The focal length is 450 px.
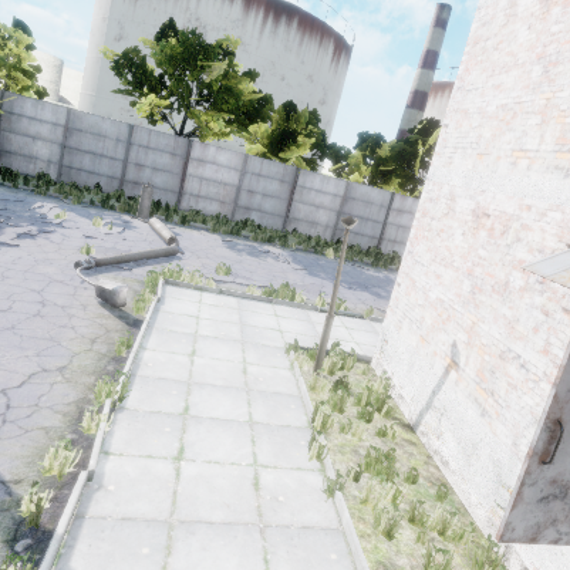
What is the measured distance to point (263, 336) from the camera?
10805 mm

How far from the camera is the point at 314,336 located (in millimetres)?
11555

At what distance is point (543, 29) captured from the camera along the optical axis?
6.40m

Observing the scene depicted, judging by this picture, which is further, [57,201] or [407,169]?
[407,169]

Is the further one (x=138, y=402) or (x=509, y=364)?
(x=138, y=402)

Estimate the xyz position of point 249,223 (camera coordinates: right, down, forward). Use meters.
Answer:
(-1.83, -3.39, 24.61)

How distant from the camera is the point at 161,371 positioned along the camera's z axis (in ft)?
27.1

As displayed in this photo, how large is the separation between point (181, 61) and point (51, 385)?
809 inches

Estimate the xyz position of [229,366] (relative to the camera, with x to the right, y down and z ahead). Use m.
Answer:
(-1.02, 1.51, 9.03)

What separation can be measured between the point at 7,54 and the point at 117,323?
66.5 feet

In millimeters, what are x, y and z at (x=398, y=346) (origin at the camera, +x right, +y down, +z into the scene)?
(2390, 1233, 9394)

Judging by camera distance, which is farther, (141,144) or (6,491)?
(141,144)

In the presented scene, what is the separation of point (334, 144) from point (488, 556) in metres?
28.7

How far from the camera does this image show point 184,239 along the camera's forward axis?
1825cm

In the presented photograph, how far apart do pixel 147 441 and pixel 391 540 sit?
3378mm

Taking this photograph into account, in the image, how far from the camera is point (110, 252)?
14.2 m

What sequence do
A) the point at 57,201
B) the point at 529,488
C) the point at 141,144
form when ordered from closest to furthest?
the point at 529,488
the point at 57,201
the point at 141,144

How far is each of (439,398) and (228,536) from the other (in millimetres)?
4063

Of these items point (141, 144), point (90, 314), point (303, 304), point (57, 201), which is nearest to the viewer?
point (90, 314)

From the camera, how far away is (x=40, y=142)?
22752mm

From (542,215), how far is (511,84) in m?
2.63

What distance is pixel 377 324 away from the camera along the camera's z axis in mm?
13630

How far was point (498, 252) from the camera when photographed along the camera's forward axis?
6.68 metres
